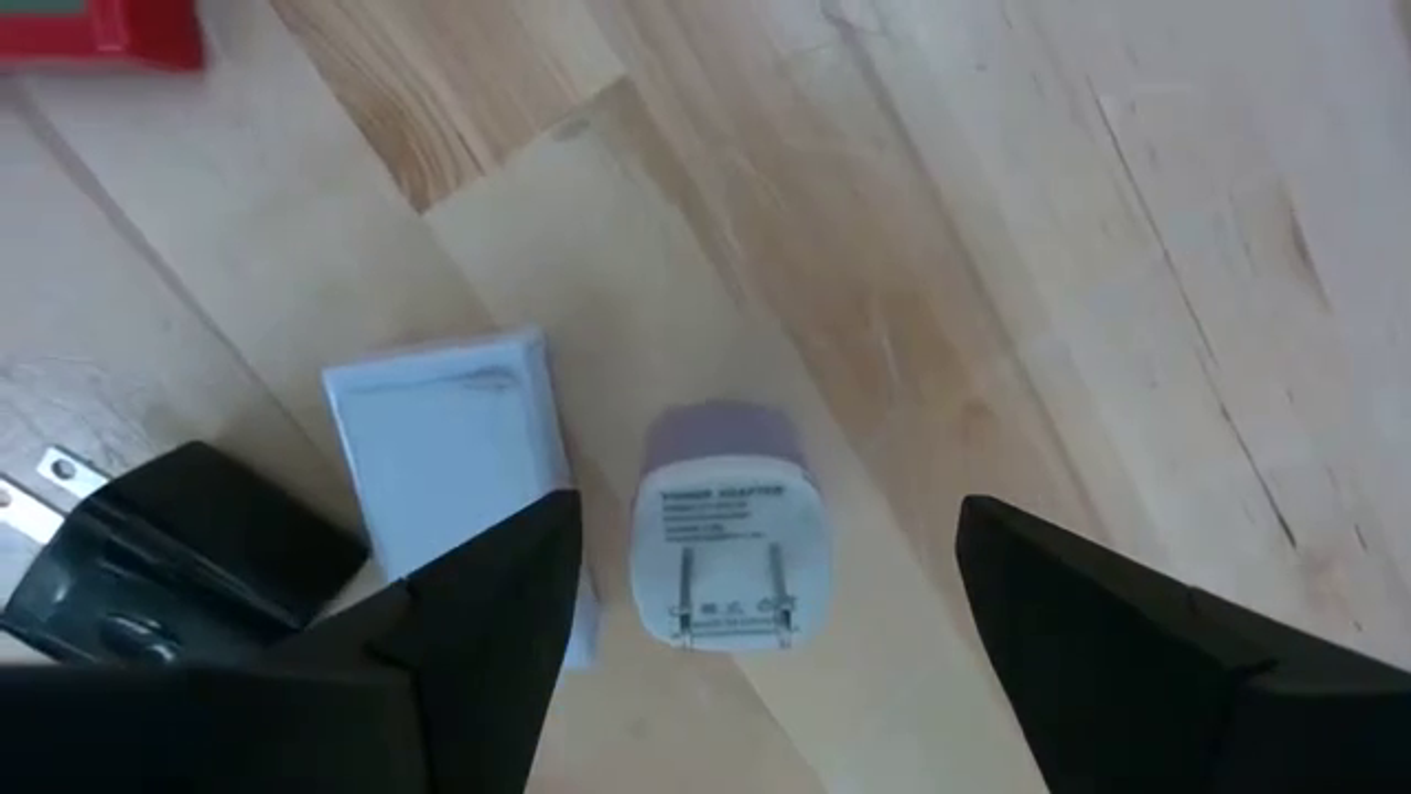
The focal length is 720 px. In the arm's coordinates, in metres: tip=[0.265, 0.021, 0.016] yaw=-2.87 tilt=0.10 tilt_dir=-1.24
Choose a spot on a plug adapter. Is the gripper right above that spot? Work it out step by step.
Plug adapter: pixel (726, 554)
Going straight down, the gripper lands at: (776, 524)
Gap right in the picture ≈ -0.008 m
Gap up in the picture ≈ -0.003 m
Picture right, in the arm's axes = (cos(yaw), sin(yaw)) = (cos(-2.87), sin(-2.87)) = (-0.963, -0.268)
Picture up, in the arm's axes = (-sin(yaw), cos(yaw)) = (0.268, -0.963)
Move = gap right × picture right + gap up × picture up = -0.008 × (-0.963, -0.268) + (-0.003) × (0.268, -0.963) = (0.007, 0.005) m
New position = tip + move = (0.265, 0.021) + (0.007, 0.005) = (0.272, 0.026) m
Length of the move = √(0.007² + 0.005²) = 0.009 m
Lined up (within 0.02 m)? 0.009 < 0.02, so yes
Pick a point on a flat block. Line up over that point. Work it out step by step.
Flat block: pixel (457, 453)
Going straight down, the gripper lands at: (776, 524)
Gap right in the picture ≈ -0.053 m
Gap up in the picture ≈ 0.007 m
Picture right, in the arm's axes = (cos(yaw), sin(yaw)) = (cos(-2.87), sin(-2.87)) = (-0.963, -0.268)
Picture up, in the arm's axes = (-sin(yaw), cos(yaw)) = (0.268, -0.963)
Move = gap right × picture right + gap up × picture up = -0.053 × (-0.963, -0.268) + 0.007 × (0.268, -0.963) = (0.053, 0.007) m
New position = tip + move = (0.265, 0.021) + (0.053, 0.007) = (0.318, 0.028) m
Length of the move = √(0.053² + 0.007²) = 0.053 m
Lined up already (within 0.02 m)? 0.053 ≥ 0.02, so no
